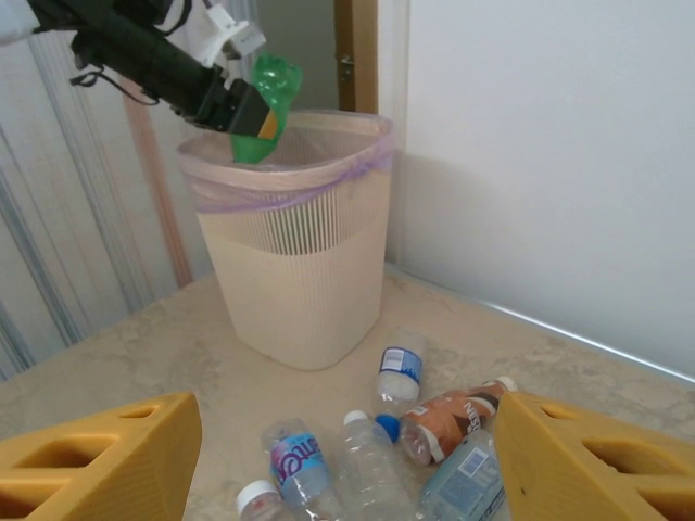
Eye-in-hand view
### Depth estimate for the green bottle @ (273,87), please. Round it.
around 48 cm

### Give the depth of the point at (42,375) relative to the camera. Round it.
around 63 cm

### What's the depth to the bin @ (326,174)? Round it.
around 45 cm

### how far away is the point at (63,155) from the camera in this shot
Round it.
around 65 cm

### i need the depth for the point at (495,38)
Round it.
around 62 cm

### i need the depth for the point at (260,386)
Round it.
around 59 cm

